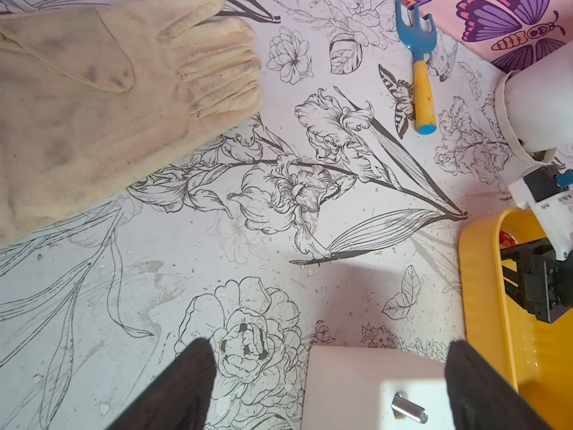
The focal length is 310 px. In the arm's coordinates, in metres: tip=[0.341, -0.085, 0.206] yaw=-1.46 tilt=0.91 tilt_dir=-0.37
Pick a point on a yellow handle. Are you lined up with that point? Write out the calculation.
Yellow handle: pixel (427, 121)
Going straight down, the gripper lands at: (212, 314)
Error right in the picture: about 0.238 m
Error up in the picture: about 0.209 m
Picture right, in the arm's axes = (cos(yaw), sin(yaw)) = (cos(-1.46), sin(-1.46)) = (0.111, -0.994)
Picture up, in the arm's axes = (-sin(yaw), cos(yaw)) = (0.994, 0.111)
Move = error right * picture right + error up * picture up = 0.238 * (0.111, -0.994) + 0.209 * (0.994, 0.111) = (0.234, -0.213) m
New position = tip + move = (0.341, -0.085) + (0.234, -0.213) = (0.575, -0.298) m
Distance to move = sqrt(0.234^2 + (-0.213)^2) = 0.316 m
Lined up (within 0.02 m)? 0.316 >= 0.02, so no
